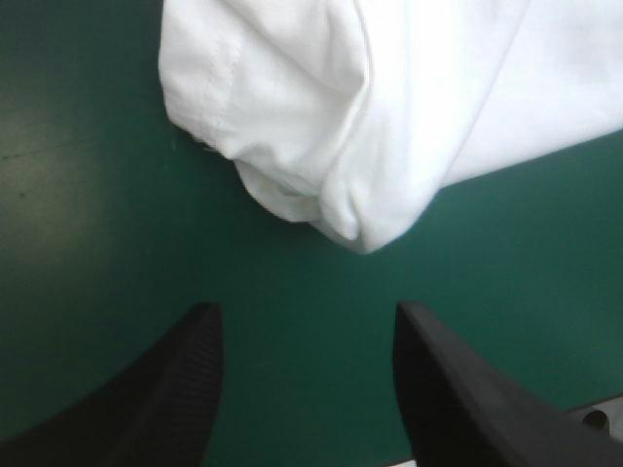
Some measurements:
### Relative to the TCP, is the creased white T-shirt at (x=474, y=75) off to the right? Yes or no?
yes

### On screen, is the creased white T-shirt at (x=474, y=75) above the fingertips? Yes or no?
yes

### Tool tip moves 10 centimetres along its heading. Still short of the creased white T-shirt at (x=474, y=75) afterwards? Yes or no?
no

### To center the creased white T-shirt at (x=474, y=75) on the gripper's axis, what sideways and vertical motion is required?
right 5.3 centimetres / up 5.7 centimetres

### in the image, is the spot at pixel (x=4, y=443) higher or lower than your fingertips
lower

